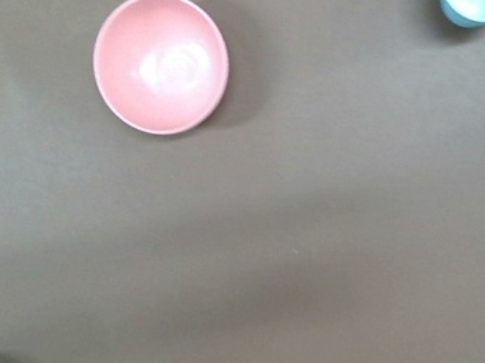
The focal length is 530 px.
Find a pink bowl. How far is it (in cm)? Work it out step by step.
Pixel: (161, 65)
Edge pixels: (94, 63), (228, 63)
Apparent span = 228 − 94 = 134 px
Physical span ≈ 13.5 cm
Depth = focal length × physical span / apparent span = 530 × 13.5 / 134 = 53.4 cm
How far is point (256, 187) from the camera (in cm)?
57.5
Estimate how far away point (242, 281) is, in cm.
59.1
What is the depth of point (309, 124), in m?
0.560
